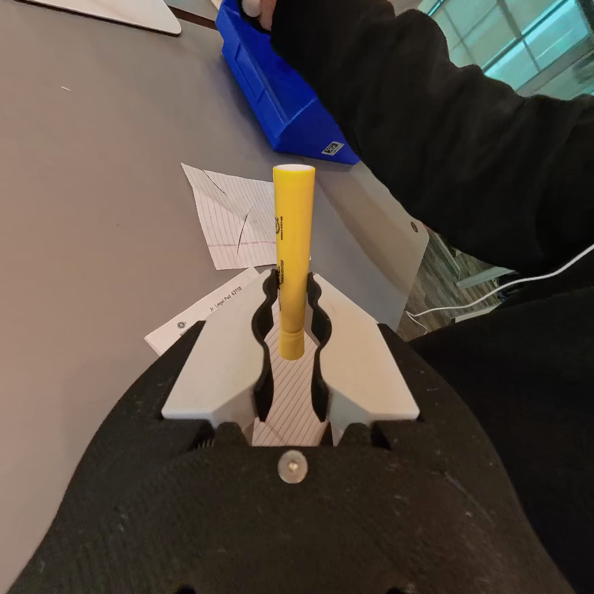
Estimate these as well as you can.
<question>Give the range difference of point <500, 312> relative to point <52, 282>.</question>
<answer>~2.9 in</answer>
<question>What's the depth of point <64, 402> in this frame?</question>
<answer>~5.9 in</answer>
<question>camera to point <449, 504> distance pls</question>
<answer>~1.8 in</answer>
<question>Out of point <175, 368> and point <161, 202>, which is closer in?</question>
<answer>Point <175, 368></answer>
